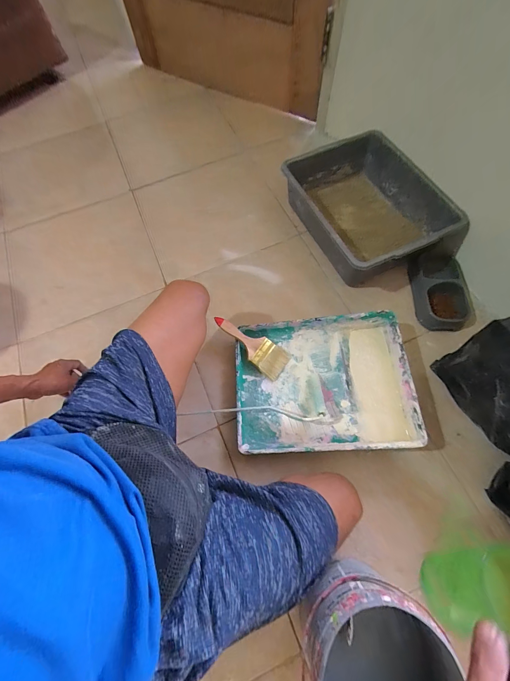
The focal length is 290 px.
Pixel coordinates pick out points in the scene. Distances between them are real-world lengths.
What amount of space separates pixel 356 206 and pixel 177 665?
92.9 centimetres

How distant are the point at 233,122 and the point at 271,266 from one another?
1.540 ft

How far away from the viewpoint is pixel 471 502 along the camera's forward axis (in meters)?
0.514

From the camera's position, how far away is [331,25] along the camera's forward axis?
0.720 m

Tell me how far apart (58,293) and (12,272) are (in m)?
0.161

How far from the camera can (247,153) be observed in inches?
35.80

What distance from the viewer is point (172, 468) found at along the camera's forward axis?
349 millimetres

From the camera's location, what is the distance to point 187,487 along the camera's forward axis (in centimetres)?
33.8

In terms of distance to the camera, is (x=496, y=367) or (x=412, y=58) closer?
(x=496, y=367)

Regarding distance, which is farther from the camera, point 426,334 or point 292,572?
point 426,334

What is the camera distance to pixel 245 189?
875mm

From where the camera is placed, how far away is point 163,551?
0.308 m

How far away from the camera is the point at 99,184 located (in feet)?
3.092

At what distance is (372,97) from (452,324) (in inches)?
26.35

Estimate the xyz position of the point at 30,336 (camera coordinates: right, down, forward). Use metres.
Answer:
(-0.545, -0.009, 0.697)

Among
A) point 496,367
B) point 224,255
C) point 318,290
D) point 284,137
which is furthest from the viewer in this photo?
point 284,137

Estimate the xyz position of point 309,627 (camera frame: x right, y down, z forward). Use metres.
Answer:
(0.075, 0.391, 0.393)

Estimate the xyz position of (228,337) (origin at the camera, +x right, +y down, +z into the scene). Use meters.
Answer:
(-0.063, -0.007, 0.680)

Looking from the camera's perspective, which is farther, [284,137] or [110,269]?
[284,137]

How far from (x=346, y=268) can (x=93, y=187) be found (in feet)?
2.809

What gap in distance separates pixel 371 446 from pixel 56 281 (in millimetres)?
835

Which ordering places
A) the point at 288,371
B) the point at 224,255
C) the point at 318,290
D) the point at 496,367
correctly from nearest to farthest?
the point at 496,367, the point at 288,371, the point at 318,290, the point at 224,255

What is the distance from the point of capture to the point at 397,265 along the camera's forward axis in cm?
71.1
